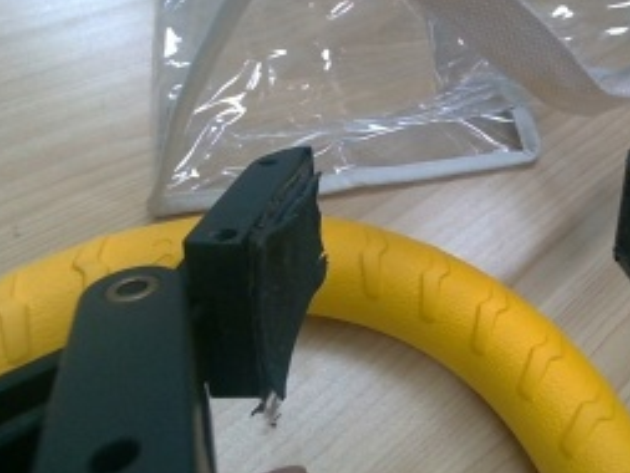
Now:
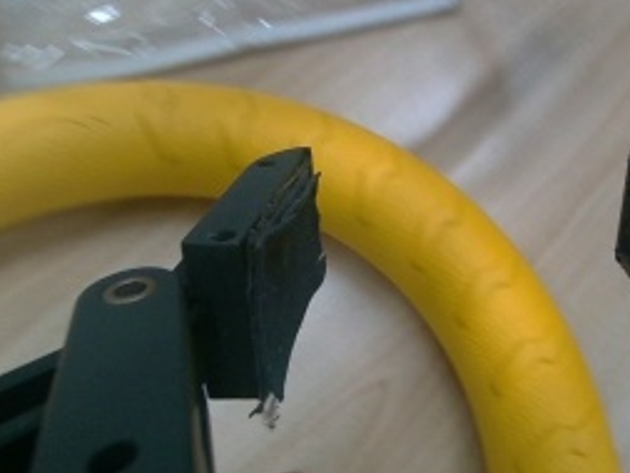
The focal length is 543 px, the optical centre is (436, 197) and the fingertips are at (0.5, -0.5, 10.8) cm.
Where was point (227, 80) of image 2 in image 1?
[341, 212]
